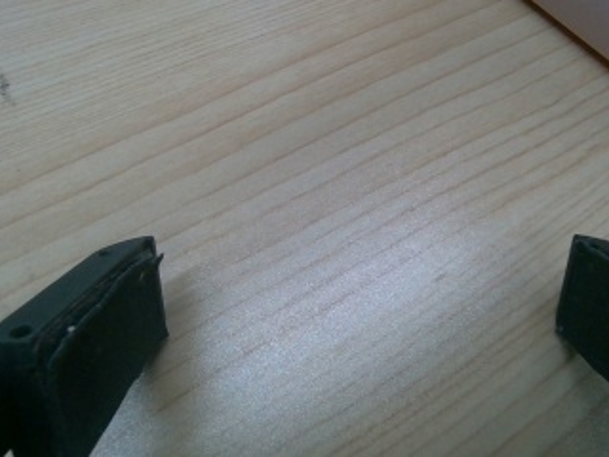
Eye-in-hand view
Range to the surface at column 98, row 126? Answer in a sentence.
It's roughly 13.1 centimeters from the lens.
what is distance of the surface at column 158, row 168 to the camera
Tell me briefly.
12.3 centimeters.
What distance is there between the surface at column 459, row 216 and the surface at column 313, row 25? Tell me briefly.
Close to 8.7 centimeters.
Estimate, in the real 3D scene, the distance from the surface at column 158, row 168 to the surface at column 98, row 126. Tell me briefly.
2.7 centimeters or so.
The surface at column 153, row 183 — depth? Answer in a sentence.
It's about 12.1 centimeters away.
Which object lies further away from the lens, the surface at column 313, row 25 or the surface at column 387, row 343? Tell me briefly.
Probably the surface at column 313, row 25.
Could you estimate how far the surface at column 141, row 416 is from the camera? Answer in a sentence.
The camera is 9.5 centimeters from the surface at column 141, row 416.
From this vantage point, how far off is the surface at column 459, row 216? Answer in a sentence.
The camera is 11.5 centimeters from the surface at column 459, row 216.
